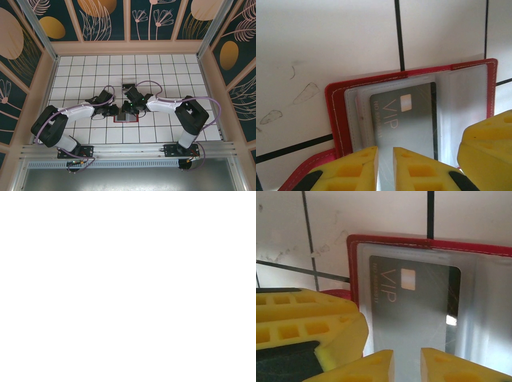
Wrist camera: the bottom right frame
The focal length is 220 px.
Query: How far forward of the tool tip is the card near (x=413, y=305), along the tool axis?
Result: 1.3 inches
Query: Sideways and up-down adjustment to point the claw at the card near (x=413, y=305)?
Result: right by 0.2 inches, then up by 0.2 inches
